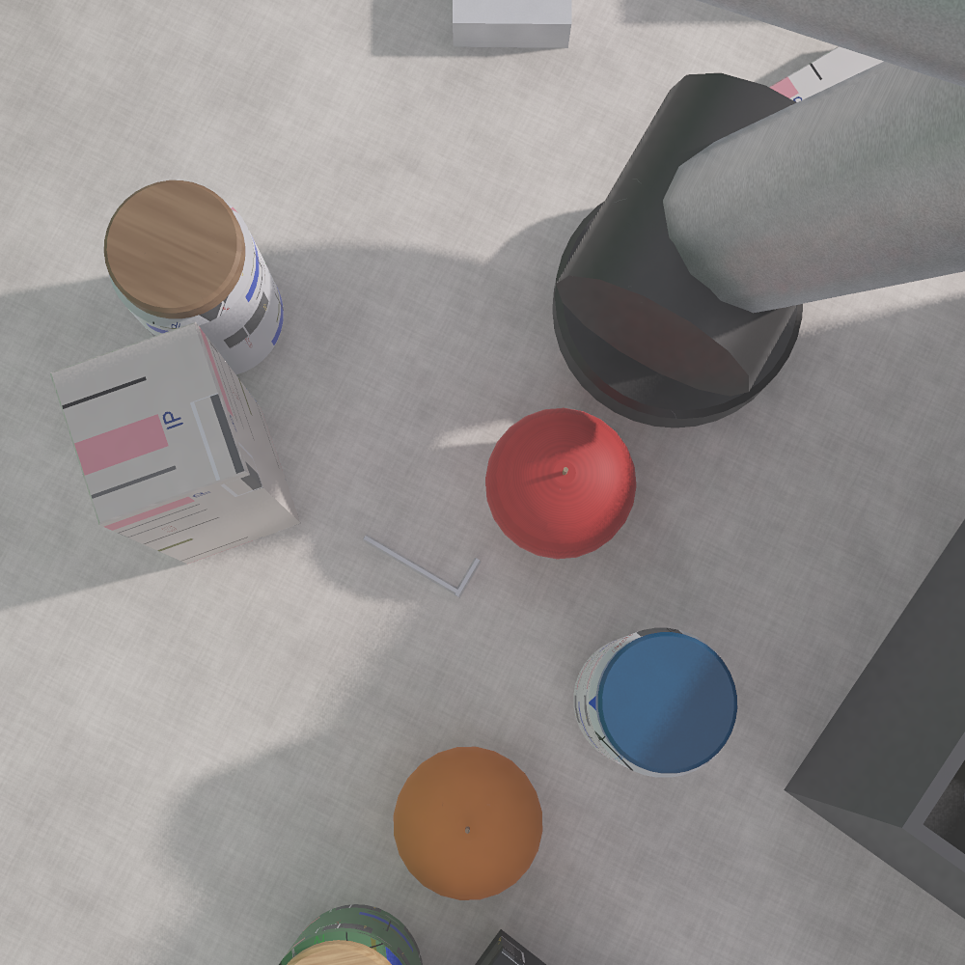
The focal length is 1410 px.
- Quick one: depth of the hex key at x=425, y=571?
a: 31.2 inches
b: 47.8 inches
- a
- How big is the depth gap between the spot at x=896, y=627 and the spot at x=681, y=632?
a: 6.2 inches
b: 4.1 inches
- b
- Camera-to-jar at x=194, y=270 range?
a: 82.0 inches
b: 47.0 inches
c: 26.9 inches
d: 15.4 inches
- c
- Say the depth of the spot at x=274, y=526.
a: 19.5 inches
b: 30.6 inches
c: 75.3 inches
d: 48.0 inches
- b
